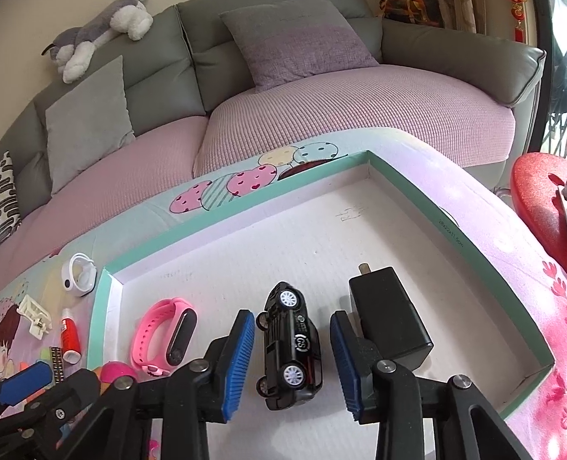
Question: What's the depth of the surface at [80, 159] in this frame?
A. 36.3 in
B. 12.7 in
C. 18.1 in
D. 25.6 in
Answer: D. 25.6 in

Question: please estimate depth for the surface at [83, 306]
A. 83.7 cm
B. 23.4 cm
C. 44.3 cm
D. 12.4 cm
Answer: B. 23.4 cm

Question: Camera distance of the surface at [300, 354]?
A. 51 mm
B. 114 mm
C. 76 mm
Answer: B. 114 mm

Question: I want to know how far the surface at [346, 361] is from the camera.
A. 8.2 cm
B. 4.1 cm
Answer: A. 8.2 cm

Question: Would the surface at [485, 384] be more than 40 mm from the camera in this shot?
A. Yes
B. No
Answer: A. Yes

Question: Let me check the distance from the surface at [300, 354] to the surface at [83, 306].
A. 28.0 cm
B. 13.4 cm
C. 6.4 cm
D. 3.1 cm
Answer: A. 28.0 cm

